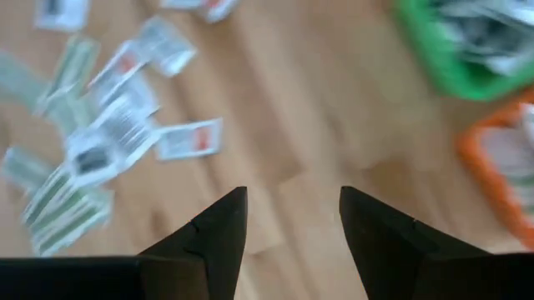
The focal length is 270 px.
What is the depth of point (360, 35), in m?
0.233
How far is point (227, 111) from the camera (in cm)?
25.2
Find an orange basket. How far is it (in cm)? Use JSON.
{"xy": [505, 117], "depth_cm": 18.3}
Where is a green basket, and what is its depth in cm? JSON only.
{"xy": [464, 78], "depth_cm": 19.5}
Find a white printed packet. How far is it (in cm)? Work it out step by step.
Location: (189, 140)
Endpoints: (156, 145), (220, 135)
Span in pixels = sqrt((220 - 156)^2 + (145 - 135)^2) = 65 px
Actual span: about 6.5 cm
Depth = focal length * actual span / span in pixels = 270 * 6.5 / 65 = 27.0 cm
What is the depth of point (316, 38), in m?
0.239
